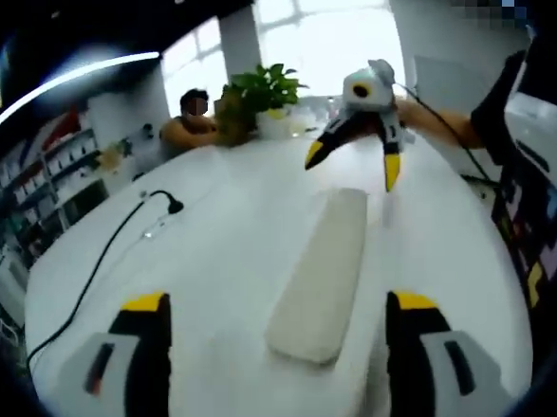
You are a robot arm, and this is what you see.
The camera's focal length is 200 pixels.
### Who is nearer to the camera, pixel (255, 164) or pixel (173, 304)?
pixel (173, 304)

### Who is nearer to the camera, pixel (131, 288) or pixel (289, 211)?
pixel (131, 288)

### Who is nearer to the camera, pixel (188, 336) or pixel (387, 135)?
pixel (188, 336)

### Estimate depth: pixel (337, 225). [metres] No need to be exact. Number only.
0.23

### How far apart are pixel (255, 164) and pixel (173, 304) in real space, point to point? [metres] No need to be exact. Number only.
0.45

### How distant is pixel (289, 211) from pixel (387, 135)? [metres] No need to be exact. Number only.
0.19

